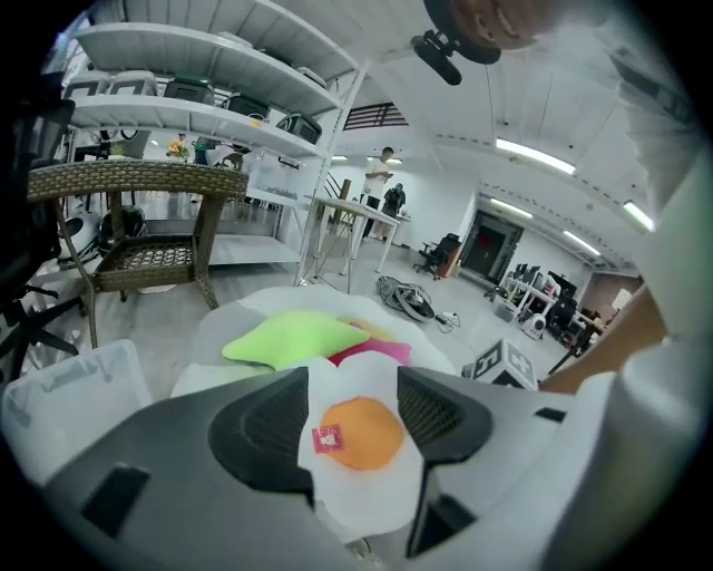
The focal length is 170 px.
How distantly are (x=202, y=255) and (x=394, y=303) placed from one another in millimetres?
1467

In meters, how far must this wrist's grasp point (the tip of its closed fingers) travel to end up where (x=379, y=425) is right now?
0.293

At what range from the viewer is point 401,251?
435.5cm

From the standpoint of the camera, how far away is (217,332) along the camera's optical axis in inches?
16.23

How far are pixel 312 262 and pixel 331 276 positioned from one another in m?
0.350

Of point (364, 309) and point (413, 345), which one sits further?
point (364, 309)

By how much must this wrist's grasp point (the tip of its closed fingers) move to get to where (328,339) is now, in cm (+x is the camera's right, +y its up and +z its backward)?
(-7.9, -8.9, -31.6)

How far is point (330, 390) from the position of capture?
30.0 centimetres

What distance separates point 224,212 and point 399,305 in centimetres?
187.5

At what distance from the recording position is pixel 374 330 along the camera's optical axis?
2.315 feet

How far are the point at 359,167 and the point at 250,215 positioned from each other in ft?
17.078

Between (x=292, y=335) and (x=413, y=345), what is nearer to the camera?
(x=292, y=335)

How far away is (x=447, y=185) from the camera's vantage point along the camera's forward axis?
147.87 inches

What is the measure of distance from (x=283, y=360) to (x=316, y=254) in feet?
5.913

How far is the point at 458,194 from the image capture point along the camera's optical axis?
364.2 centimetres

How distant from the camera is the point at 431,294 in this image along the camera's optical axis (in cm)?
229.2

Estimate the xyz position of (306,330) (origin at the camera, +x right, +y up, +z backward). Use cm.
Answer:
(-12.4, -11.6, -41.5)

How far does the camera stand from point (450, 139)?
8.245 feet

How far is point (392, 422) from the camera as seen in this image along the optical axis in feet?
0.938

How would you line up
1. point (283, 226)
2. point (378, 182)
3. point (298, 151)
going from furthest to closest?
point (378, 182), point (283, 226), point (298, 151)

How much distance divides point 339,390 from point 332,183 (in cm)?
581.5

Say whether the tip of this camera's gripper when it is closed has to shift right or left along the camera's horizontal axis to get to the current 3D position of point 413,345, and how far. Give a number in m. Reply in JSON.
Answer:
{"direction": "right", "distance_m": 0.249}

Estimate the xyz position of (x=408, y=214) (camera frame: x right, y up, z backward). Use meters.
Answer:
(1.533, 2.041, -4.518)

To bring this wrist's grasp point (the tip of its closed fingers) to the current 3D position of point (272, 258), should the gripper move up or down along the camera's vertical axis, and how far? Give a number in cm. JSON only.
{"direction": "up", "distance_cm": 26.8}

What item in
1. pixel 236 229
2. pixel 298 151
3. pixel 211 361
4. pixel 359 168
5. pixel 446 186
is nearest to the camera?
pixel 211 361

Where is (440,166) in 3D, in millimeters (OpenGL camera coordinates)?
(2231, 3102, -3577)
